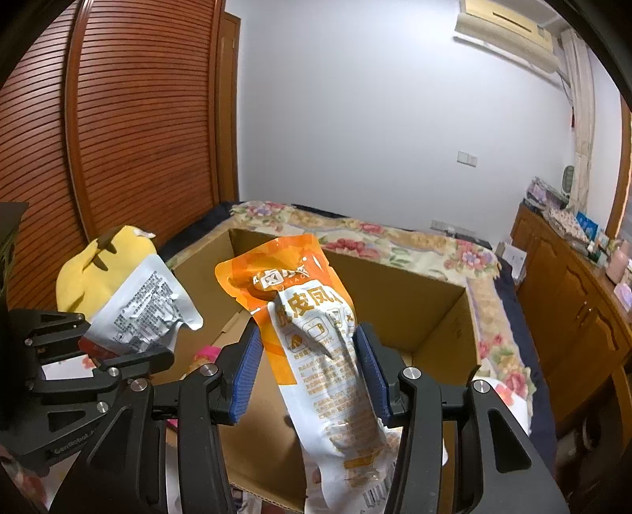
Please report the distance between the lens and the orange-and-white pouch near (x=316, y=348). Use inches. The depth is 4.2 in.
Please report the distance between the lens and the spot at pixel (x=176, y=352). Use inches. The depth is 9.1 in.
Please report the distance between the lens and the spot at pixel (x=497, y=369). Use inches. The depth is 19.9 in.
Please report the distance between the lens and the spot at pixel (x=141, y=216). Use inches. The depth is 28.7 in.
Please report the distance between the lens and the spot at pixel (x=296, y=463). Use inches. The depth is 6.9 in.
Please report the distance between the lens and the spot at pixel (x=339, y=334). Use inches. The depth is 4.2 in.
